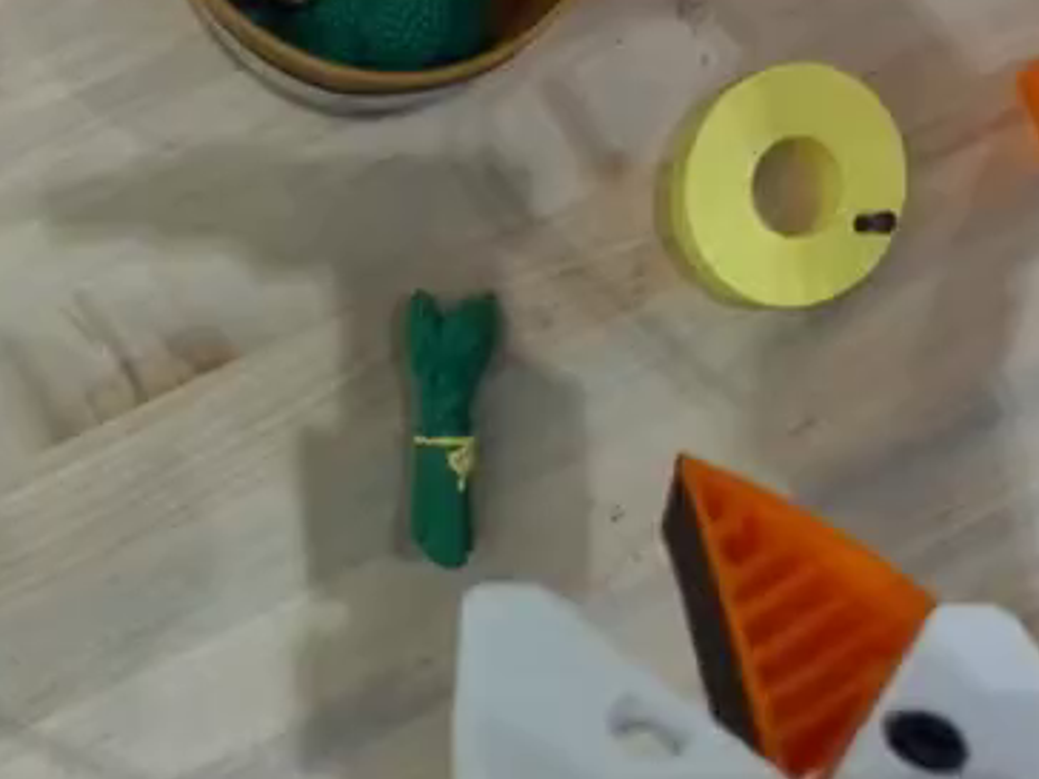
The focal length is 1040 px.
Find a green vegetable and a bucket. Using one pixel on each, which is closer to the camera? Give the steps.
Green vegetable: at (446, 432), depth: about 38.7 cm
Bucket: at (363, 24), depth: about 34.5 cm
Comparison: 34.5 < 38.7
Closer: bucket
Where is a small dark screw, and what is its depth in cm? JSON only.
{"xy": [880, 223], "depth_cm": 40.9}
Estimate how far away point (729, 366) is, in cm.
42.1
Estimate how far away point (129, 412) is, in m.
0.390
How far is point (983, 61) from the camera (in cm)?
42.9
